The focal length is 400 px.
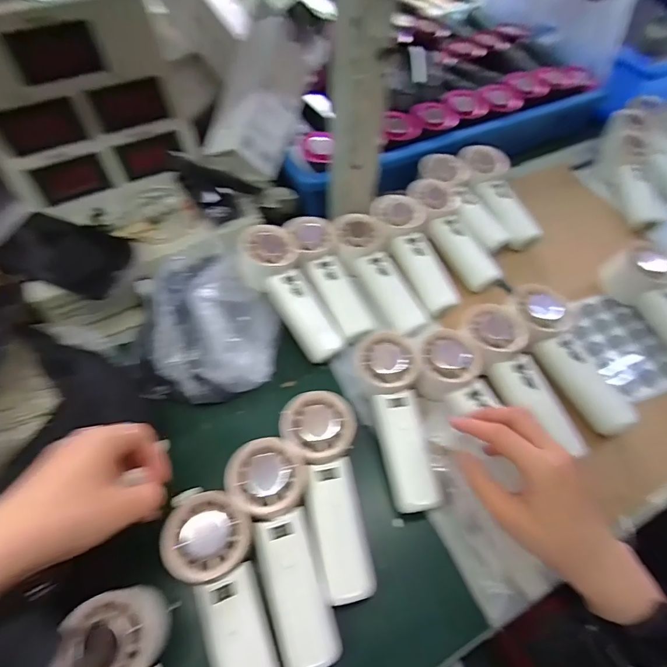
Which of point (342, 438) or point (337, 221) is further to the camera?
point (337, 221)

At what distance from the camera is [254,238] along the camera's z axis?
433mm

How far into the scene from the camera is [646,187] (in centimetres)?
57.7

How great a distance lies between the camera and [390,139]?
53.7cm

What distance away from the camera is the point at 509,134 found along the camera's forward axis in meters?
0.57

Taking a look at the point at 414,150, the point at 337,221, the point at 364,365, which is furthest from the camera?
the point at 414,150

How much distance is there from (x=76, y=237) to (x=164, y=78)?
1.367 feet

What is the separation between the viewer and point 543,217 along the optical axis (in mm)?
597

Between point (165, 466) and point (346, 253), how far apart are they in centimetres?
29.1

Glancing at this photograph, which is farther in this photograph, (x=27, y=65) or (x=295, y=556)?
(x=27, y=65)

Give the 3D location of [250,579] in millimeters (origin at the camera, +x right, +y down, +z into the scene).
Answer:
(-62, 183, 298)

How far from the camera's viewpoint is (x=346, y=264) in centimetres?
46.3

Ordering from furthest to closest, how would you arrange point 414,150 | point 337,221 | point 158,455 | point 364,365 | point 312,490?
1. point 414,150
2. point 337,221
3. point 364,365
4. point 312,490
5. point 158,455

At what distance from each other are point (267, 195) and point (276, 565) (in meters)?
0.42

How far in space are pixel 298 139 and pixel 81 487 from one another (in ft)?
1.47

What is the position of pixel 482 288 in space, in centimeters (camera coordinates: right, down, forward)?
(17.8, -5.3, 47.8)

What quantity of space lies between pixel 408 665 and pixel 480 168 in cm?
54.2

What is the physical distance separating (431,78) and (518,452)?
1.747 feet

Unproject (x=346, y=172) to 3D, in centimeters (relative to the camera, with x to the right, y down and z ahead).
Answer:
(1.4, -17.7, 44.0)

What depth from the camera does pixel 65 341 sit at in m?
0.40

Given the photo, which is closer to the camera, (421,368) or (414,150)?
(421,368)

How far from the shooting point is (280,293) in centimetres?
42.0

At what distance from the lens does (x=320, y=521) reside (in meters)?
0.32
